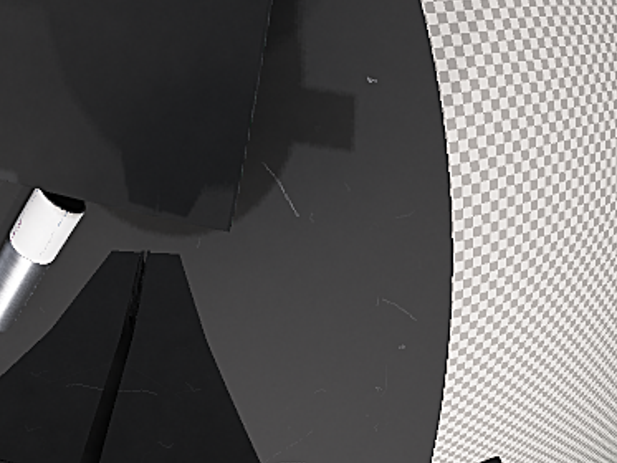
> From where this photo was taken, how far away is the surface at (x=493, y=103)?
approximately 76.7cm
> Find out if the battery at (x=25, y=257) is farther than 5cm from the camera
yes
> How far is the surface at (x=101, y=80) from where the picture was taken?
approximately 8.3cm
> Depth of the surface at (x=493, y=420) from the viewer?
approximately 104.2cm
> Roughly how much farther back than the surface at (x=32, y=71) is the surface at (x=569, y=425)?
approximately 105.6cm
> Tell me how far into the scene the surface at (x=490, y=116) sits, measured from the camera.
approximately 77.4cm
